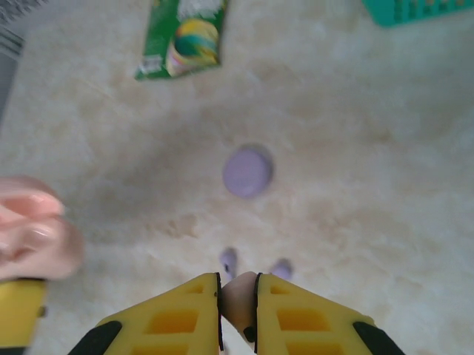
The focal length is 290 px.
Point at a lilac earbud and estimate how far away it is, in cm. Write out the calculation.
Location: (227, 258)
Endpoints: (228, 248), (228, 277)
Size in the image = 277 − 248 = 29 px
Actual size ≈ 2.9 cm
Depth = focal length × actual size / size in the image = 290 × 2.9 / 29 = 29.0 cm
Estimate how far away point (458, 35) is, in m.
0.24
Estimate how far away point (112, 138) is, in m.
0.42
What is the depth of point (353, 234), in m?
0.24
